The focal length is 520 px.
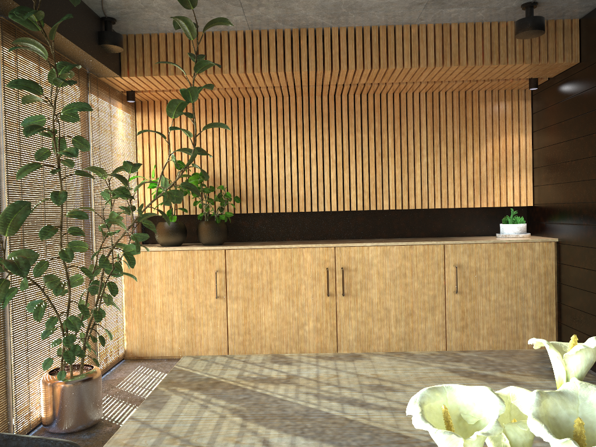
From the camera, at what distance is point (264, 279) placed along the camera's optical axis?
582cm

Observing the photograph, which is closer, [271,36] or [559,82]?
[271,36]

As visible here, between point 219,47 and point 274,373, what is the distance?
3.91 m

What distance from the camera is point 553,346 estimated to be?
2.43 feet

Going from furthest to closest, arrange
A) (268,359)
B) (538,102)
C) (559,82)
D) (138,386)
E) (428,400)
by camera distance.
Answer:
(538,102) > (559,82) > (138,386) > (268,359) > (428,400)

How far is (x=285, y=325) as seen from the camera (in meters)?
5.82

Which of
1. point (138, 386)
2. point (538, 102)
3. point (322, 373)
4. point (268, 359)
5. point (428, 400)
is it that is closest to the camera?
point (428, 400)

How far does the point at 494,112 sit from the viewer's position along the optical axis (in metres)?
6.31

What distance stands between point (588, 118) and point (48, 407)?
213 inches

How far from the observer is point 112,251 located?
4.30 m

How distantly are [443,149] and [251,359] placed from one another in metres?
4.61

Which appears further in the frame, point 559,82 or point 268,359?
point 559,82

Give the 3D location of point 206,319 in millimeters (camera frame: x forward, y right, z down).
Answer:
(5845, -1038, 1084)

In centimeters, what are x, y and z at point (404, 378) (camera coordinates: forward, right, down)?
(216, 45, 65)

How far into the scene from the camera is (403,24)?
519cm

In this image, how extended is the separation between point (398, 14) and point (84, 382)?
4.23 m

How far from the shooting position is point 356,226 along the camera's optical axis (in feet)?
21.6

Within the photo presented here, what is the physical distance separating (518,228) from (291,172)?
2.81m

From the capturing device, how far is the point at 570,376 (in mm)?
671

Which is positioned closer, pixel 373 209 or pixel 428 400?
pixel 428 400

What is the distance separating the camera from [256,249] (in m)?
5.81

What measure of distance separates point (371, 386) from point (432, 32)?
4.18 m

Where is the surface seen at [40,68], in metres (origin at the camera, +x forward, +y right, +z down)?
(4.17, -2.08, -1.25)
